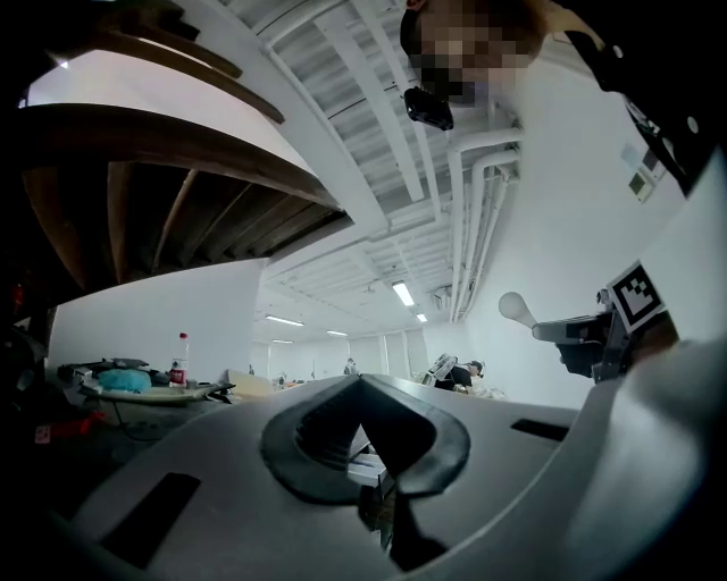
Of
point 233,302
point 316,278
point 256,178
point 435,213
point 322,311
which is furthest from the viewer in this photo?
point 322,311

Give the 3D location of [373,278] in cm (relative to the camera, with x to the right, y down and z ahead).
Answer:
(21.7, -17.4, 253.8)

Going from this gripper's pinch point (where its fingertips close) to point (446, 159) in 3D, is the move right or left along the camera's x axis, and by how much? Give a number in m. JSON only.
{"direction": "right", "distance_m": 0.714}

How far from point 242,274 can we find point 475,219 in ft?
7.826

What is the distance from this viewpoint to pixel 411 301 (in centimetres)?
316.4

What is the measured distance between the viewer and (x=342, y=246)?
1759mm

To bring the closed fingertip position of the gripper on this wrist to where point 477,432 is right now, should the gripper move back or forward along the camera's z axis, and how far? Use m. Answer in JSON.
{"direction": "back", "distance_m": 0.068}

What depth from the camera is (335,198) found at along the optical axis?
1192 mm

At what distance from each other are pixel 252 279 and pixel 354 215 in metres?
1.383

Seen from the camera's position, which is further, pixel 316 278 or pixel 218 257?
pixel 316 278

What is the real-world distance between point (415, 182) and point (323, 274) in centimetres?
199.1

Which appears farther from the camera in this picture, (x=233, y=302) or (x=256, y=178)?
(x=233, y=302)

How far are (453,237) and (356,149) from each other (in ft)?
3.907

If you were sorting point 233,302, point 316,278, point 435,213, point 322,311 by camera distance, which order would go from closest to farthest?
point 435,213
point 233,302
point 316,278
point 322,311

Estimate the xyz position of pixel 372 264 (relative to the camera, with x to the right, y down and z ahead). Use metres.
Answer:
(0.190, -0.359, 2.403)

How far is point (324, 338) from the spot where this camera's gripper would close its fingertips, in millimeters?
5766

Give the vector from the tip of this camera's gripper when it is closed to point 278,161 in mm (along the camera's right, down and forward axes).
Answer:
(-403, -693, 579)

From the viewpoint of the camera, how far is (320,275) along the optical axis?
8.958ft

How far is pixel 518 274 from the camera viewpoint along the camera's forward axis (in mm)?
1309

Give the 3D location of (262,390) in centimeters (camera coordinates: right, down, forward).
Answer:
(-99.0, 104.8, 149.6)

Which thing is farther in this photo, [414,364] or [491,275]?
[414,364]

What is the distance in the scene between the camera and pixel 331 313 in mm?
4401

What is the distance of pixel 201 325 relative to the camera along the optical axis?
118.9 centimetres

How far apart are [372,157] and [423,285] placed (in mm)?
2680

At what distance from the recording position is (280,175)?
683 mm

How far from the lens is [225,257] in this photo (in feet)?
4.735

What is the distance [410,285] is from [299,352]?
4.573 meters
